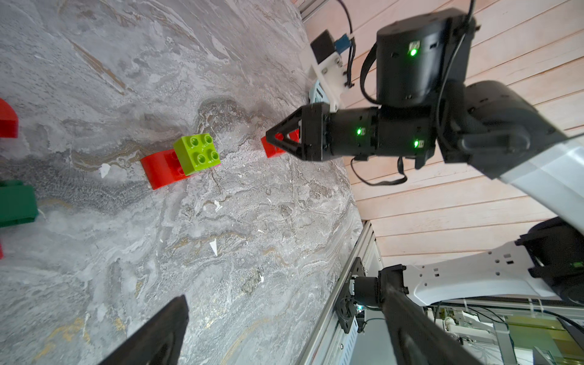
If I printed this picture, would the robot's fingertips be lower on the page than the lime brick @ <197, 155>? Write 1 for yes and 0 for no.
1
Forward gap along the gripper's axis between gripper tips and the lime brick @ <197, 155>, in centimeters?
12.0 centimeters
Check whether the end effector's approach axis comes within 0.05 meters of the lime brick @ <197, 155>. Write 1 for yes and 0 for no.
0
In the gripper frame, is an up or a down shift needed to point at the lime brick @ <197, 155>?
up
